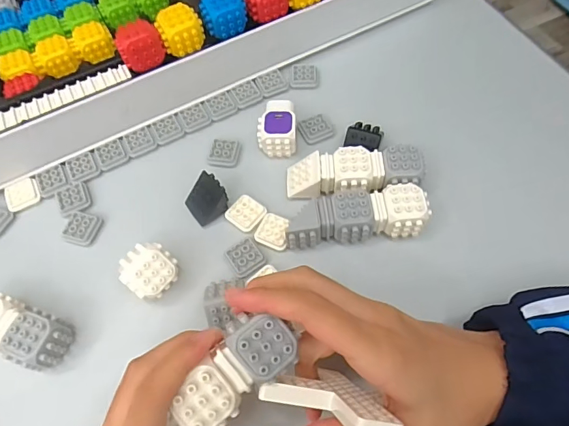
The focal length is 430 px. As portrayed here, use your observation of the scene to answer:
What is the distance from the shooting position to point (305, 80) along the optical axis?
1.399 ft

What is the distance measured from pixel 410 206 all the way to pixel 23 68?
37.7 centimetres

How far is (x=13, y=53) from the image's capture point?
0.414 meters

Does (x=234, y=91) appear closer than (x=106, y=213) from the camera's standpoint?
No

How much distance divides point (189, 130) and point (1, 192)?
0.174 metres

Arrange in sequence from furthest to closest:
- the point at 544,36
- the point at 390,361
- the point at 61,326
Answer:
the point at 544,36
the point at 61,326
the point at 390,361

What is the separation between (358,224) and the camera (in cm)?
32.3

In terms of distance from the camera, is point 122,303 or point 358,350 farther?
point 122,303

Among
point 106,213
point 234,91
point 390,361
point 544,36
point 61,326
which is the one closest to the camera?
point 390,361

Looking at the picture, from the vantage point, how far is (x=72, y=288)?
342mm

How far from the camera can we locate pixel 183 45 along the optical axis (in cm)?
37.4

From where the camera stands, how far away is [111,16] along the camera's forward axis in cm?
44.7

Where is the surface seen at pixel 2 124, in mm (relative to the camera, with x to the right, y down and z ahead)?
(-237, -75, 363)

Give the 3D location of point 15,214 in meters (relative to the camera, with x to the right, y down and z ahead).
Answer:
(-0.235, 0.001, 0.377)

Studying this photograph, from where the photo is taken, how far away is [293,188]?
36.4 centimetres

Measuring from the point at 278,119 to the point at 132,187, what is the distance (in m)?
0.145

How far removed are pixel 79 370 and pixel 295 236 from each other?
186 mm

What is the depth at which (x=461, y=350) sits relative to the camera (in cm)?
23.7

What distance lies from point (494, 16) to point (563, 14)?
3.937ft

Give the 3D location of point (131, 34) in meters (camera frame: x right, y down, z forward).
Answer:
(-0.128, -0.149, 0.360)

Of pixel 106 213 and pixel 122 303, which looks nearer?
pixel 122 303

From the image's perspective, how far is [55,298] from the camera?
0.338 meters

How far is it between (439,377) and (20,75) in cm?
43.2
